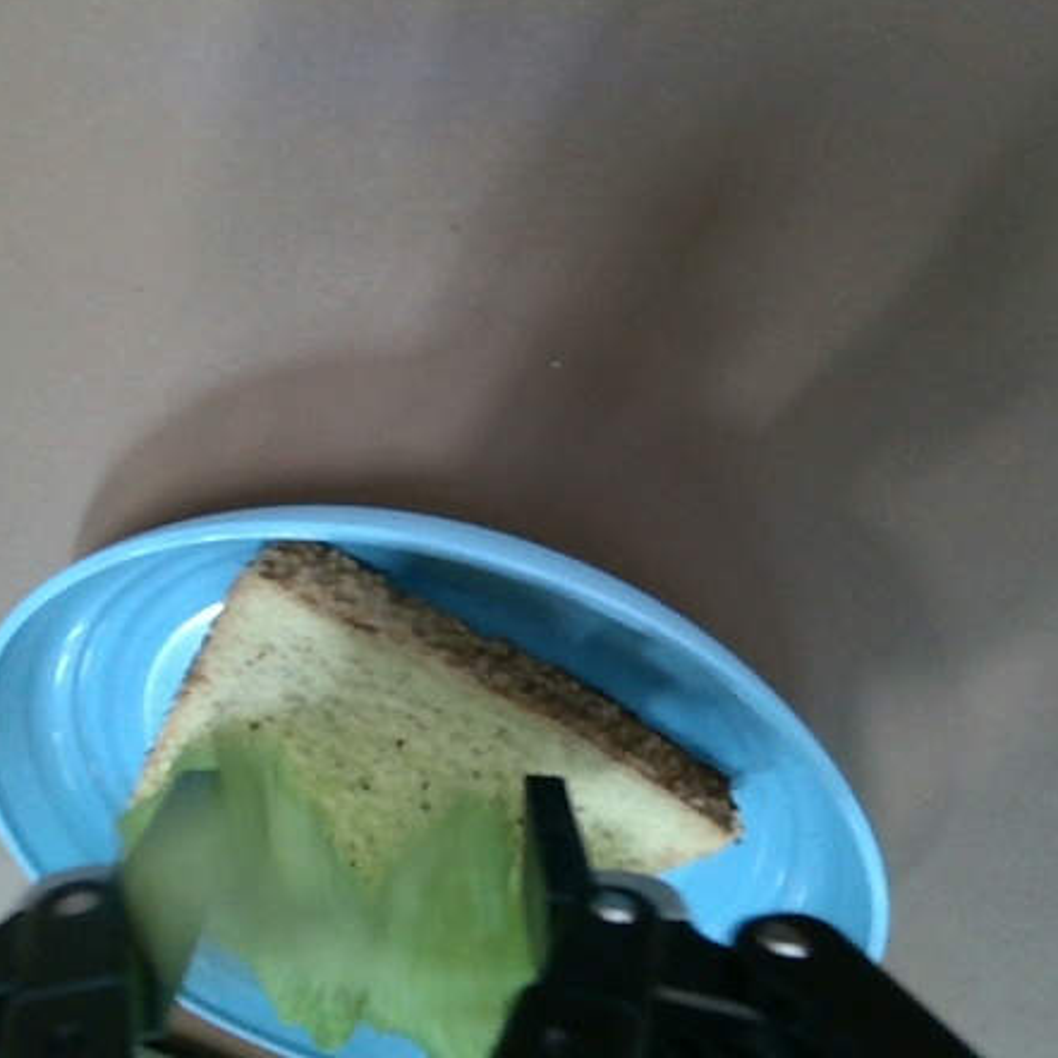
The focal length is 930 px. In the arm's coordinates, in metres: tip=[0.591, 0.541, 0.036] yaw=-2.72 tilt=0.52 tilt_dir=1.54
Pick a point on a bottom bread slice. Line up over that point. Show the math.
Bottom bread slice: at (434, 736)
Going straight down, the gripper lands at: (408, 730)
Offset right in the image: about 0.005 m
Offset up in the image: about -0.001 m
Image right, in the arm's axes = (cos(yaw), sin(yaw)) = (cos(-2.72), sin(-2.72)) = (-0.912, -0.409)
Image up, in the arm's axes = (-sin(yaw), cos(yaw)) = (0.409, -0.912)
Move = offset right * image right + offset up * image up = 0.005 * (-0.912, -0.409) + (-0.001) * (0.409, -0.912) = (-0.005, -0.001) m
Goal = tip + move = (0.591, 0.541) + (-0.005, -0.001) = (0.586, 0.540) m
Length of the move = sqrt((-0.005)^2 + (-0.001)^2) = 0.005 m
Already lined up (within 0.02 m)? 0.005 < 0.02, so yes
